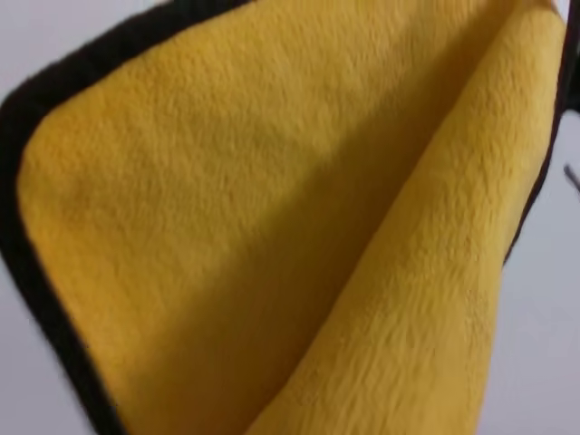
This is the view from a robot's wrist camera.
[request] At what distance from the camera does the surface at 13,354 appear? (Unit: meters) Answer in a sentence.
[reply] Measured from the camera, the surface at 13,354 is 0.434 m away.
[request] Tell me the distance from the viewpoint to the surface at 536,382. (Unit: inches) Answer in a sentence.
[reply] From the lens, the surface at 536,382 is about 32.1 in away.
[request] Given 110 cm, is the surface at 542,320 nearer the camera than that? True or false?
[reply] True.
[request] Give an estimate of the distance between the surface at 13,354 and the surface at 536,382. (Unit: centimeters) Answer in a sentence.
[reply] The surface at 536,382 lies at a distance from the surface at 13,354 of about 70.6 cm.
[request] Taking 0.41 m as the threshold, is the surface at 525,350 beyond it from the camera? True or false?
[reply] True.
